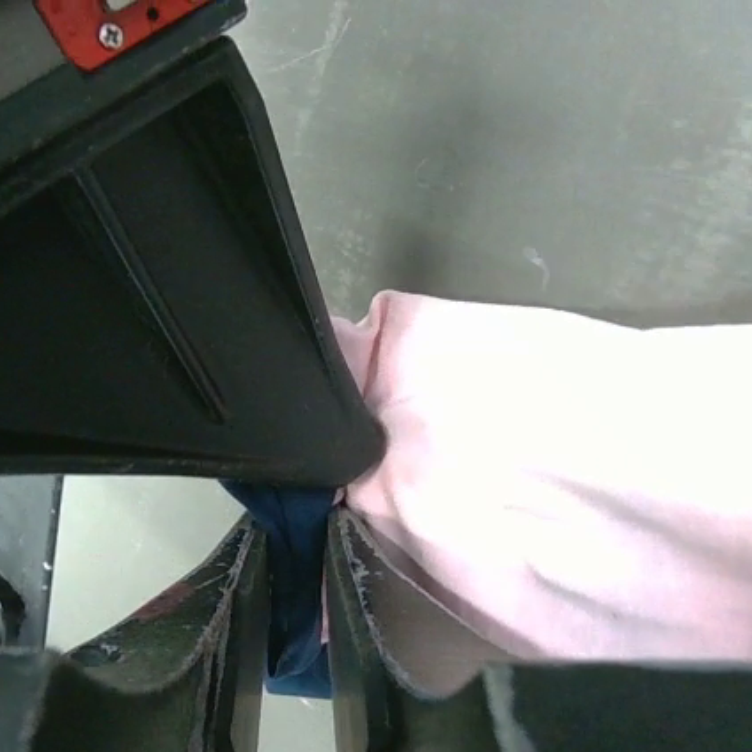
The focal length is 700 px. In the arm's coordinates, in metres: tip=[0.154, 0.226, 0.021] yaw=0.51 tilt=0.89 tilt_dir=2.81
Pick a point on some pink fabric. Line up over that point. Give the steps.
Pink fabric: pixel (625, 492)
Spot straight below the gripper: (324, 514)
Gap right in the picture ≈ 0.065 m
Gap up in the picture ≈ 0.021 m
Picture right, in the arm's axes = (cos(yaw), sin(yaw)) = (cos(0.51), sin(0.51)) = (0.873, 0.488)
Picture up, in the arm's axes = (-sin(yaw), cos(yaw)) = (-0.488, 0.873)
Move = gap right * picture right + gap up * picture up = 0.065 * (0.873, 0.488) + 0.021 * (-0.488, 0.873) = (0.046, 0.050) m
Goal = tip + move = (0.154, 0.226) + (0.046, 0.050) = (0.200, 0.276) m
Length of the move = sqrt(0.046^2 + 0.050^2) = 0.068 m
Lined up to begin with (within 0.02 m)? 0.068 >= 0.02, so no
